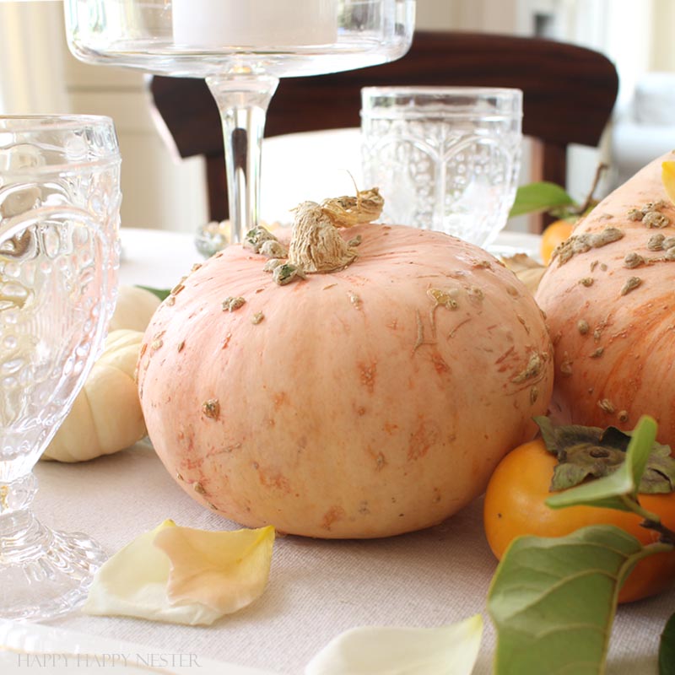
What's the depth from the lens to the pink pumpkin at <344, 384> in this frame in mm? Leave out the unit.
557
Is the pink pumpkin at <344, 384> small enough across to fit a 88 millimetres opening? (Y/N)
N
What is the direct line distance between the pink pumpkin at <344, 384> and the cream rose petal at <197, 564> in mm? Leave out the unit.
86
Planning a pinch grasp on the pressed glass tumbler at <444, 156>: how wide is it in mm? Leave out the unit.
93
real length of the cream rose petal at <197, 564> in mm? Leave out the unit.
67
